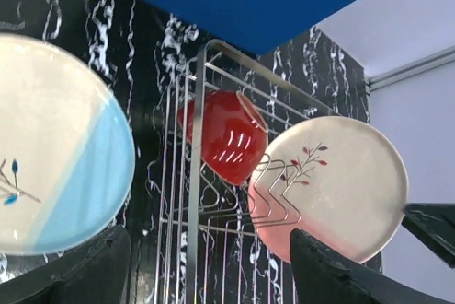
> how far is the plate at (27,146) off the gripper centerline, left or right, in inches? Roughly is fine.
The sideways correction needed to align the end effector with the plate at (27,146) is 7 inches to the left.
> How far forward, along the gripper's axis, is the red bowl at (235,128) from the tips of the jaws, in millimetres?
The remaining forward travel before the fingers are even with the red bowl at (235,128) is 211 millimetres.
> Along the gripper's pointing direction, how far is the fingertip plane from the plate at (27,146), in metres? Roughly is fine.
The approach-axis offset between the TCP and the plate at (27,146) is 0.16 metres.
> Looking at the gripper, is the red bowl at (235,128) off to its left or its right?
With respect to the fingers, the red bowl at (235,128) is located on the right.
